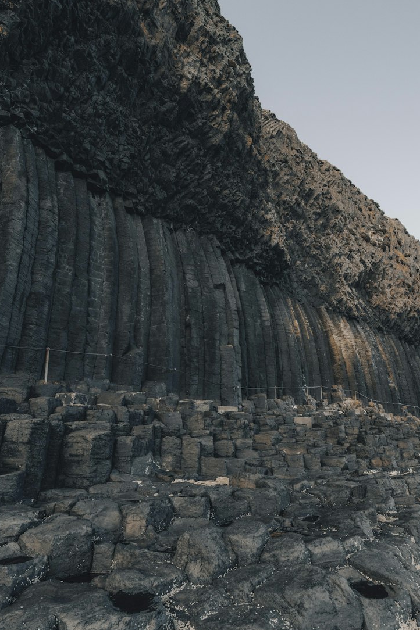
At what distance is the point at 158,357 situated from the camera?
680 inches

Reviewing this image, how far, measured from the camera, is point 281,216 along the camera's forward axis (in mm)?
28134

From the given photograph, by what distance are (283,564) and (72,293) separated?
38.8 ft

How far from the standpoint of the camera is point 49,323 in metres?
13.8

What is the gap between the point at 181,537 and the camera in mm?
4686

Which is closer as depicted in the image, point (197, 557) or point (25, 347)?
point (197, 557)

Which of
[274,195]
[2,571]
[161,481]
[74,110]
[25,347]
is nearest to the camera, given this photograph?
[2,571]

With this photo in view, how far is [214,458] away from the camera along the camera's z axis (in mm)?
8933

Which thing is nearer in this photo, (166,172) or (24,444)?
(24,444)

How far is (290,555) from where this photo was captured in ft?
15.2

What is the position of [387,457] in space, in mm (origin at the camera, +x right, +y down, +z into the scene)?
(4892, 3886, 12204)

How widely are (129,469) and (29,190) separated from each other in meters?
9.95

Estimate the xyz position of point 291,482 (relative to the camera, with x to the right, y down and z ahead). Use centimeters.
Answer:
(154, 314, 851)

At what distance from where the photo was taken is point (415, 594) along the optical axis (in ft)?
13.7

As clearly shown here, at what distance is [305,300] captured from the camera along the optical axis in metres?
29.7

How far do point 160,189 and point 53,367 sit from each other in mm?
9892

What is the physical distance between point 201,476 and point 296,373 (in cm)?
1648

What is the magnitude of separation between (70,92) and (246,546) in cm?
1605

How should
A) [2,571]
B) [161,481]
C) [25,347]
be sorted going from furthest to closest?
1. [25,347]
2. [161,481]
3. [2,571]

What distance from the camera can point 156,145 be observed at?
19.1 m

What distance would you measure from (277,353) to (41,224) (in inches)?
568

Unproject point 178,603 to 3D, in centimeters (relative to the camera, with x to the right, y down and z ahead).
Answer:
(-26, 245, 393)

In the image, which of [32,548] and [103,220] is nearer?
[32,548]
